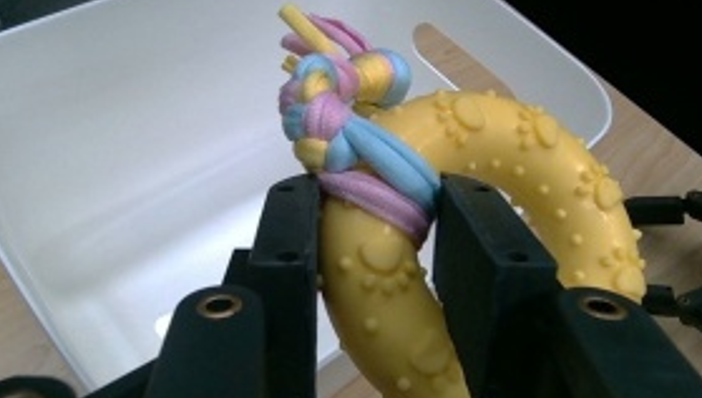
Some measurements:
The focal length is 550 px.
Give me the range from the camera to the point at (532, 298).
Answer: around 75 mm
Checking: how far is the point at (31, 8) from my camera right now?
Answer: around 1248 mm
What distance is the point at (494, 6) from the camera at?
Answer: around 291 mm
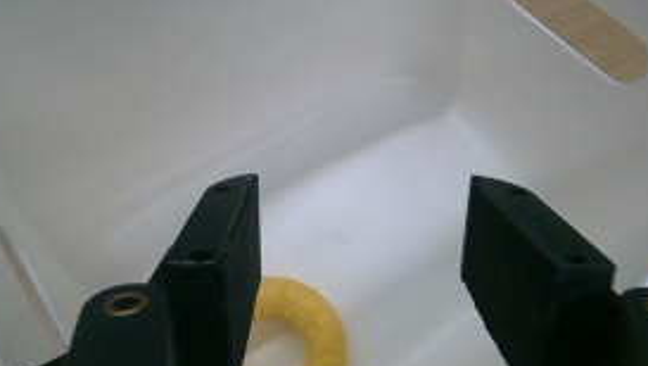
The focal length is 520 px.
Give me the range from the camera to the tub at (105, 81).
Answer: around 202 mm
Checking: how far is the point at (509, 200) from my camera right now?
Answer: around 92 mm
What distance is the point at (91, 51) from the camera at?
Answer: around 188 mm
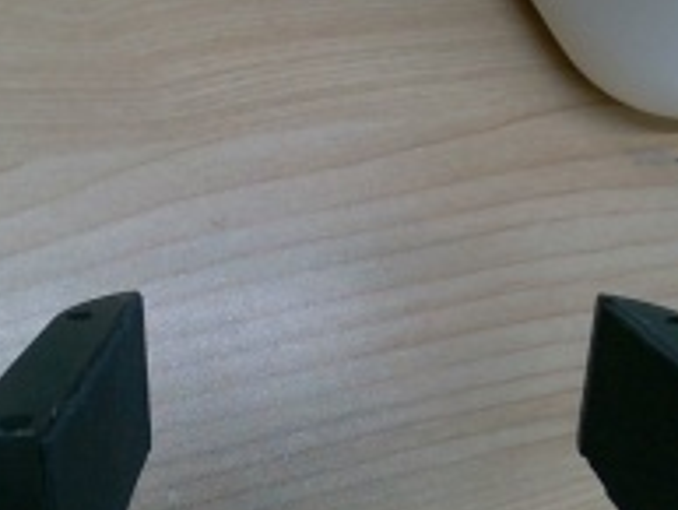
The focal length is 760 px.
Give me the range from the camera to the point at (324, 269).
Answer: around 156 mm
Checking: how far is the point at (504, 494) from my camera right now?
Answer: around 141 mm
What distance is the point at (258, 43) from the camera at?
Answer: around 181 mm
